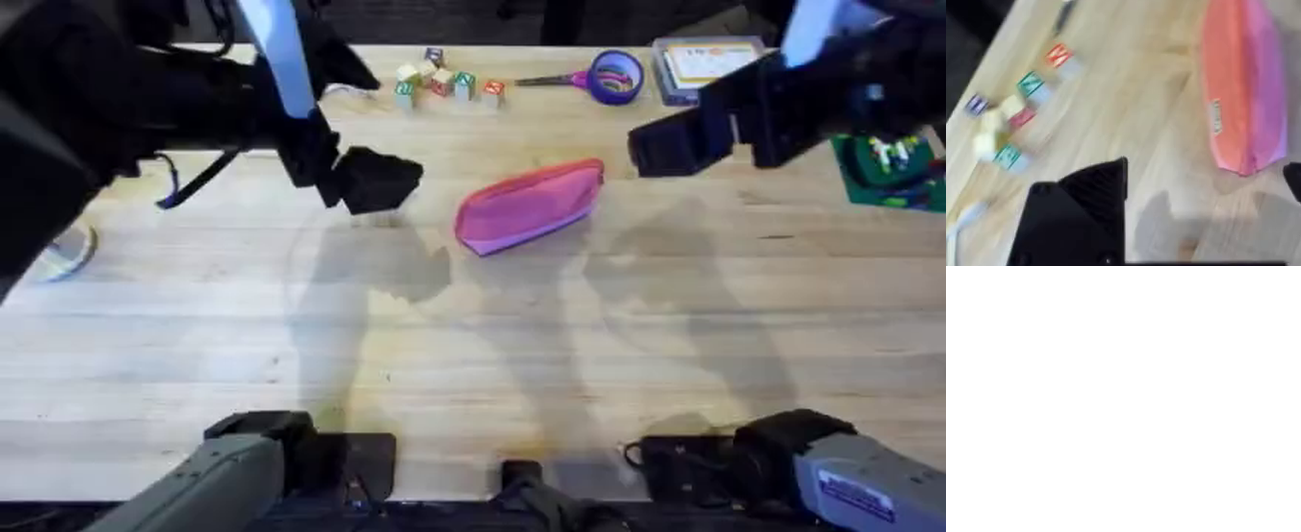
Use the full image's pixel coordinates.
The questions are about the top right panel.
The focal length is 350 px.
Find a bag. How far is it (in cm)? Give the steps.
Pixel: (1243, 74)
Opposite edges: (1204, 75), (1281, 68)
Size in the image = √((1281 − 1204)² + (75 − 68)²) = 77 px
Physical size ≈ 7.9 cm
Depth = focal length × physical size / size in the image = 350 × 7.9 / 77 = 35.9 cm
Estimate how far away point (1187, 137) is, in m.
0.427
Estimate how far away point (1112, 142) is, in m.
0.451
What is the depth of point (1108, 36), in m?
0.500
